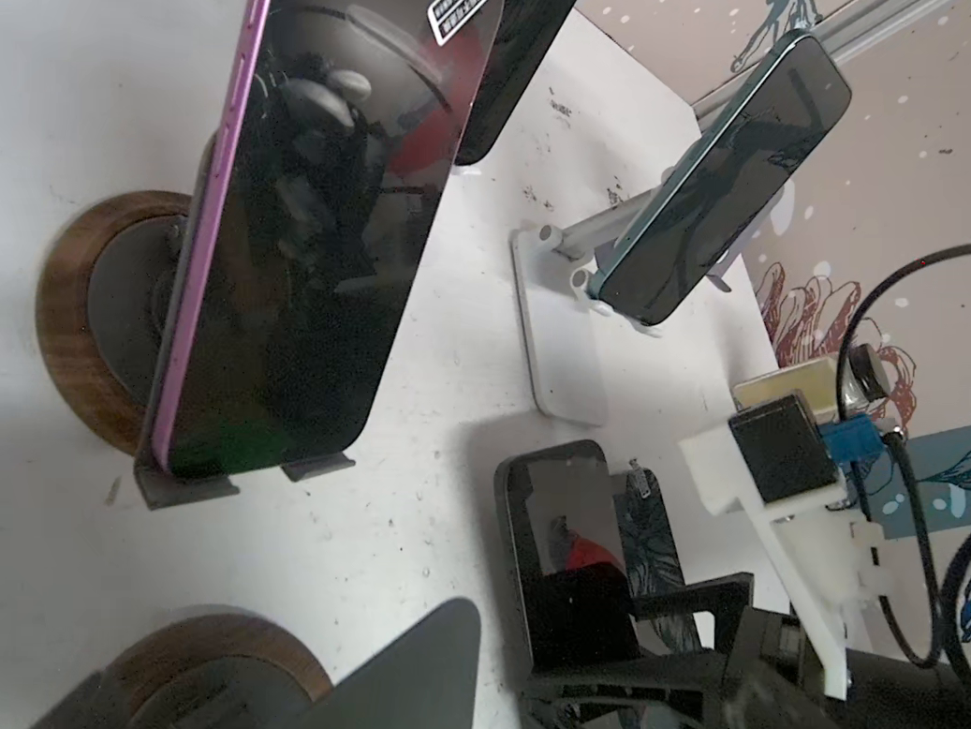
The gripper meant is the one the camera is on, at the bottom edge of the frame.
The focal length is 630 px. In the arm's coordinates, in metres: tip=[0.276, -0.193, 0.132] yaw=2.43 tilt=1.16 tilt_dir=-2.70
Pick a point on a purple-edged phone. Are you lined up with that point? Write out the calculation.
Purple-edged phone: pixel (371, 16)
Spot straight below the gripper: (354, 698)
Error right in the image ≈ -0.021 m (measured in the arm's xy plane; from this camera angle, the point appears right of the landing spot)
Error up in the image ≈ 0.131 m
Image right, in the arm's axes = (cos(yaw), sin(yaw)) = (cos(2.43), sin(2.43)) = (-0.757, 0.653)
Image up, in the arm's axes = (-sin(yaw), cos(yaw)) = (-0.653, -0.757)
Move = error right · image right + error up · image up = -0.021 · (-0.757, 0.653) + 0.131 · (-0.653, -0.757) = (-0.070, -0.113) m
Target = tip + move = (0.276, -0.193) + (-0.070, -0.113) = (0.206, -0.306) m
Length of the move = √((-0.070)² + (-0.113)²) = 0.133 m
Lined up (within 0.02 m)? 0.133 ≥ 0.02, so no
